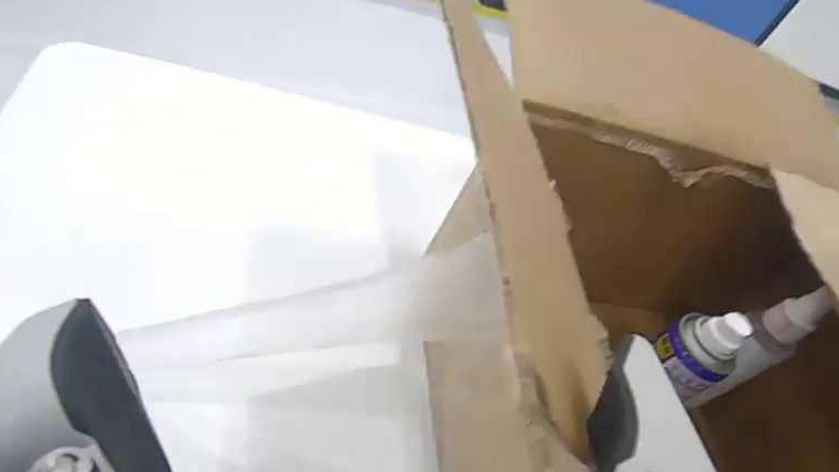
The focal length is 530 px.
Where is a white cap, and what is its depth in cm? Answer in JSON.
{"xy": [723, 332], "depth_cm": 30.9}
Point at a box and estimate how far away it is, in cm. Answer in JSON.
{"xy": [659, 170], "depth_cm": 33.5}
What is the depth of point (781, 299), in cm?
41.1
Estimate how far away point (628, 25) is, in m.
0.349
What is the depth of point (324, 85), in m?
1.653
